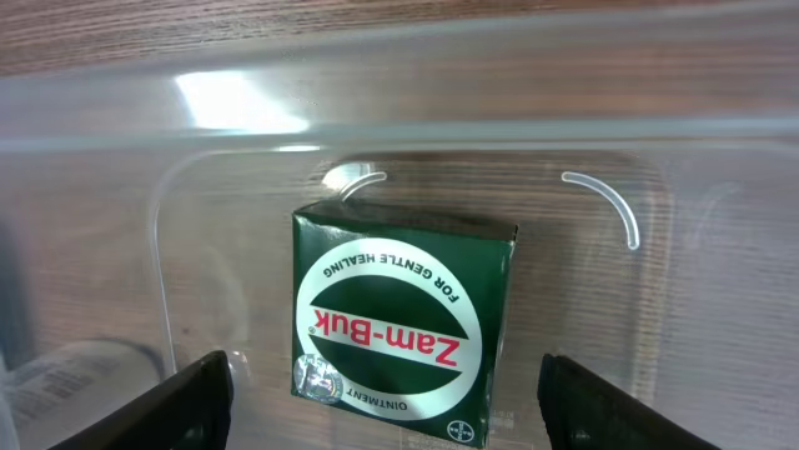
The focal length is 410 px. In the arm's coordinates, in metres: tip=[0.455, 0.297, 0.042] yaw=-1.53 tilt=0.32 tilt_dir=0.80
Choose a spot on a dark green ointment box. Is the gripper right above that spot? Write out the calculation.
Dark green ointment box: at (403, 269)
Where the gripper would land: (410, 336)
Gap right in the picture ≈ -0.002 m
Gap up in the picture ≈ 0.019 m
Picture right, in the arm's axes = (cos(yaw), sin(yaw)) = (cos(-1.53), sin(-1.53)) = (0.041, -0.999)
Picture up, in the arm's axes = (-sin(yaw), cos(yaw)) = (0.999, 0.041)
Move = gap right × picture right + gap up × picture up = -0.002 × (0.041, -0.999) + 0.019 × (0.999, 0.041) = (0.019, 0.003) m
Goal = tip + move = (0.455, 0.297) + (0.019, 0.003) = (0.474, 0.300) m
Distance to move = √(0.019² + 0.003²) = 0.019 m
Lined up (within 0.02 m)? 0.019 < 0.02, so yes
